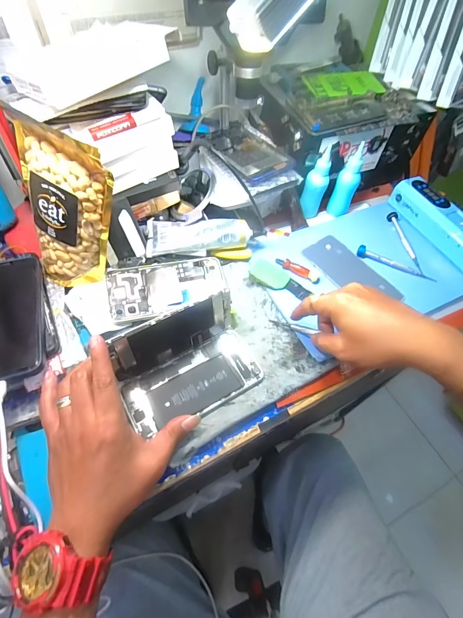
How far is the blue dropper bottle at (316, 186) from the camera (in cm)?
50.5
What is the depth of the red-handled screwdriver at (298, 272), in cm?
46.8
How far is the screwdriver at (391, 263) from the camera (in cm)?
48.3
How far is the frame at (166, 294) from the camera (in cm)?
42.9
